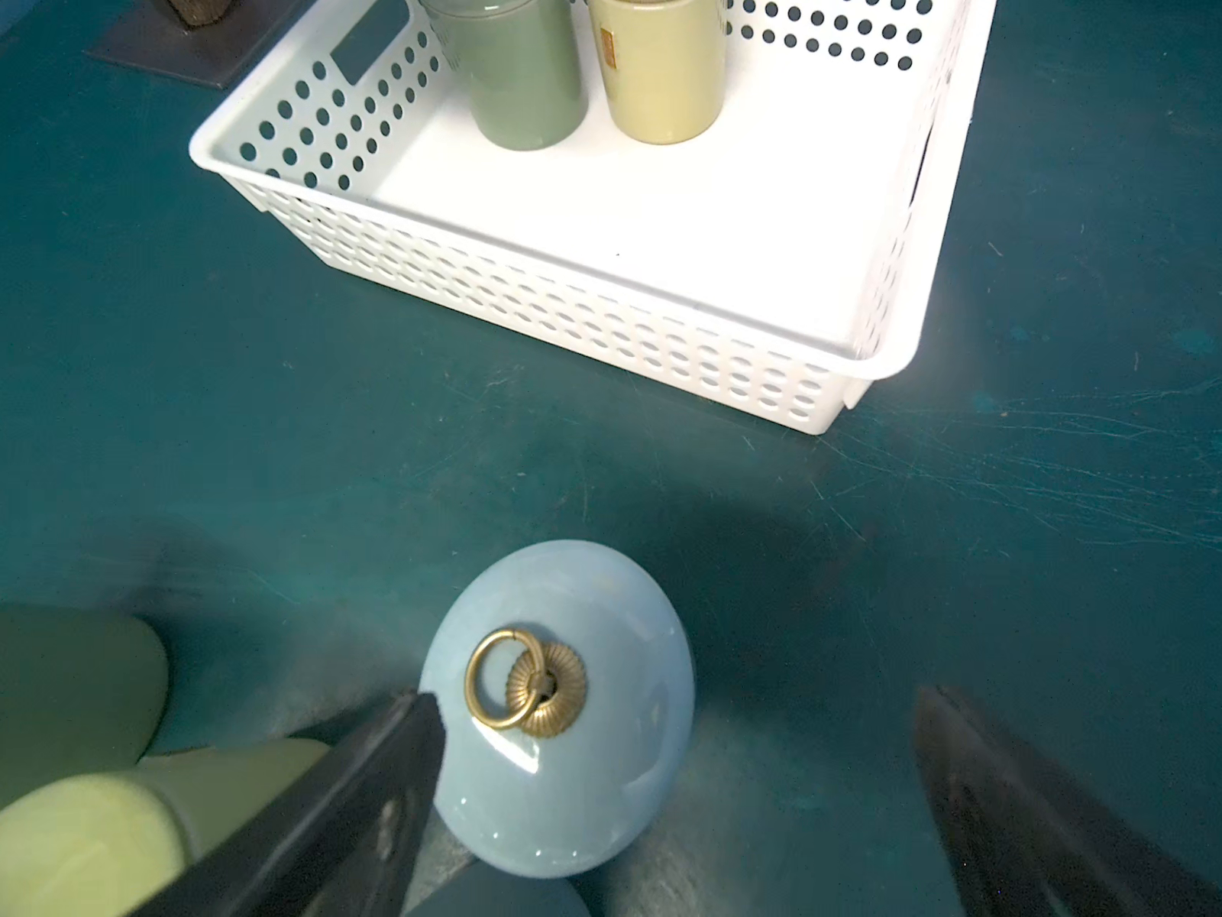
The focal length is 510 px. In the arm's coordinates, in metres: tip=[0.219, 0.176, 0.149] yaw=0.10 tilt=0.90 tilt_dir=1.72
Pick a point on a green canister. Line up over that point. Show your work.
Green canister: at (512, 55)
Spot straight below the gripper: (680, 721)
Gap right in the image ≈ -0.097 m
Gap up in the image ≈ 0.310 m
Image right, in the arm's axes = (cos(yaw), sin(yaw)) = (cos(0.10), sin(0.10)) = (0.995, 0.100)
Image up, in the arm's axes = (-sin(yaw), cos(yaw)) = (-0.100, 0.995)
Move = gap right · image right + gap up · image up = -0.097 · (0.995, 0.100) + 0.310 · (-0.100, 0.995) = (-0.128, 0.299) m
New position = tip + move = (0.219, 0.176) + (-0.128, 0.299) = (0.091, 0.475) m
Length of the move = √((-0.128)² + 0.299²) = 0.325 m
Lined up to begin with (within 0.02 m)? 0.325 ≥ 0.02, so no
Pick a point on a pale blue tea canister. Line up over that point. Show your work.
Pale blue tea canister: at (557, 670)
Spot straight below the gripper: (680, 721)
Gap right in the image ≈ -0.034 m
Gap up in the image ≈ 0.011 m
Image right, in the arm's axes = (cos(yaw), sin(yaw)) = (cos(0.10), sin(0.10)) = (0.995, 0.100)
Image up, in the arm's axes = (-sin(yaw), cos(yaw)) = (-0.100, 0.995)
Move = gap right · image right + gap up · image up = -0.034 · (0.995, 0.100) + 0.011 · (-0.100, 0.995) = (-0.035, 0.008) m
New position = tip + move = (0.219, 0.176) + (-0.035, 0.008) = (0.184, 0.184) m
Length of the move = √((-0.035)² + 0.008²) = 0.036 m
Lined up to begin with (within 0.02 m)? 0.036 ≥ 0.02, so no
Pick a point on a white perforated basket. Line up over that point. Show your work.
White perforated basket: at (725, 262)
Spot straight below the gripper: (680, 721)
Gap right in the image ≈ 0.024 m
Gap up in the image ≈ 0.227 m
Image right, in the arm's axes = (cos(yaw), sin(yaw)) = (cos(0.10), sin(0.10)) = (0.995, 0.100)
Image up, in the arm's axes = (-sin(yaw), cos(yaw)) = (-0.100, 0.995)
Move = gap right · image right + gap up · image up = 0.024 · (0.995, 0.100) + 0.227 · (-0.100, 0.995) = (0.001, 0.228) m
New position = tip + move = (0.219, 0.176) + (0.001, 0.228) = (0.220, 0.404) m
Length of the move = √(0.001² + 0.228²) = 0.228 m
Lined up to begin with (within 0.02 m)? 0.228 ≥ 0.02, so no
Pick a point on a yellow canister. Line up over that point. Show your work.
Yellow canister: at (660, 43)
Spot straight below the gripper: (680, 721)
Gap right in the image ≈ -0.012 m
Gap up in the image ≈ 0.307 m
Image right, in the arm's axes = (cos(yaw), sin(yaw)) = (cos(0.10), sin(0.10)) = (0.995, 0.100)
Image up, in the arm's axes = (-sin(yaw), cos(yaw)) = (-0.100, 0.995)
Move = gap right · image right + gap up · image up = -0.012 · (0.995, 0.100) + 0.307 · (-0.100, 0.995) = (-0.043, 0.304) m
New position = tip + move = (0.219, 0.176) + (-0.043, 0.304) = (0.176, 0.480) m
Length of the move = √((-0.043)² + 0.304²) = 0.307 m
Lined up to begin with (within 0.02 m)? 0.307 ≥ 0.02, so no
